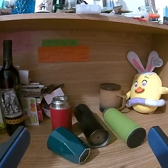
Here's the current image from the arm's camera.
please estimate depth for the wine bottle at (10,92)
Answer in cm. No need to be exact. Its depth is about 35 centimetres.
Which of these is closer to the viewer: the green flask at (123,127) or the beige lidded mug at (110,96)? The green flask is the nearer one.
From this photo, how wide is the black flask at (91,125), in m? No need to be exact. That'd be about 0.06 metres.
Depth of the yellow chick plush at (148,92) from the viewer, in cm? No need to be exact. Roughly 53 centimetres.
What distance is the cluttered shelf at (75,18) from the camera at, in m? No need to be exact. I'd estimate 0.33 metres.
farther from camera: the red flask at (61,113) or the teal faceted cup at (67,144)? The red flask is more distant.
